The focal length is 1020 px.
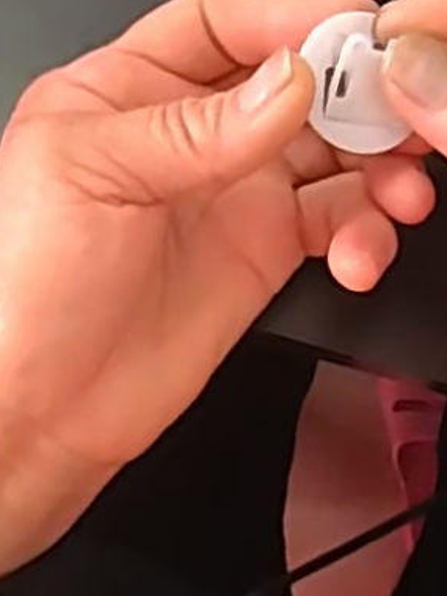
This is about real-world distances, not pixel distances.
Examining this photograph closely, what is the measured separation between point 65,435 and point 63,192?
0.193ft

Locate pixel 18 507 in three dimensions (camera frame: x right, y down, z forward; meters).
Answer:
(-0.049, 0.050, 0.258)

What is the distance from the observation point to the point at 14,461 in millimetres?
250

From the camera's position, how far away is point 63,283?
0.759 feet

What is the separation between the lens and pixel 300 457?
923 millimetres

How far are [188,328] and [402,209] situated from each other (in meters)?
0.06

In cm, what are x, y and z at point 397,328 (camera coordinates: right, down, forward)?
(5.5, 1.0, 32.0)

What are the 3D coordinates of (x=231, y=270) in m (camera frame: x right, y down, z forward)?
(0.002, -0.007, 0.261)

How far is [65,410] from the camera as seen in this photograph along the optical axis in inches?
9.65

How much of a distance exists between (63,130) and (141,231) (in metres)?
0.03

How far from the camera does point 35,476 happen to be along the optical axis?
254 millimetres

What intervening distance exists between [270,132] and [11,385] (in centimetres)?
8.1

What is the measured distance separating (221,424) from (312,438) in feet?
1.66

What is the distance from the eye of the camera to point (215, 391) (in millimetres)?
462

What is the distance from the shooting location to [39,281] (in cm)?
23.1

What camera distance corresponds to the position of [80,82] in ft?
0.84

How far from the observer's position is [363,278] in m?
0.24
